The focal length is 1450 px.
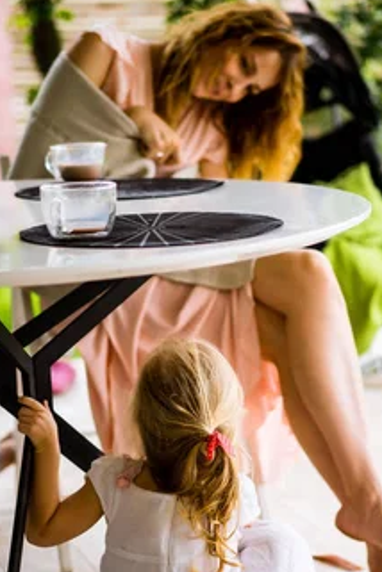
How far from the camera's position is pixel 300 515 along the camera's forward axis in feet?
9.66

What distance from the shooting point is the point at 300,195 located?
234 cm

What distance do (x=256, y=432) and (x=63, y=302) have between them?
2.25 ft

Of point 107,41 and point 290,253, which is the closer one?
point 290,253

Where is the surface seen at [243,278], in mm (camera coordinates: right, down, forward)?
(91, -12, 2498)

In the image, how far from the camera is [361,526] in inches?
93.7

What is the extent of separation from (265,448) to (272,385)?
12 centimetres

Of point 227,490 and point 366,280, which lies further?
point 366,280

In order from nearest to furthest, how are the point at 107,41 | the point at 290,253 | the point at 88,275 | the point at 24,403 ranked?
the point at 88,275
the point at 24,403
the point at 290,253
the point at 107,41

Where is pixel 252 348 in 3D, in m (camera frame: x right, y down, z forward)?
(0.11, 0.11, 2.51)

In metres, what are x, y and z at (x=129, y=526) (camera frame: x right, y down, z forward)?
(-0.08, 0.33, 1.96)

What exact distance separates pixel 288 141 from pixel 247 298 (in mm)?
607

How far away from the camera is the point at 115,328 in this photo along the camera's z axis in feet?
8.40

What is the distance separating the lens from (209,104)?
9.82ft

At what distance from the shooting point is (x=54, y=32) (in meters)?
5.00

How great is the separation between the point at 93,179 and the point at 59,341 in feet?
0.95

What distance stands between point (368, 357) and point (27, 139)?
1696mm

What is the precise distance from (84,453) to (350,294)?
1845mm

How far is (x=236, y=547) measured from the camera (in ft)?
6.64

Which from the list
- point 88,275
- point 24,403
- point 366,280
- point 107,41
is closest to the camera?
point 88,275

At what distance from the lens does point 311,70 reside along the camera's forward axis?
392cm

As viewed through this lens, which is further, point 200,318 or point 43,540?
point 200,318

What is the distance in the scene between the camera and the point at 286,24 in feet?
9.59
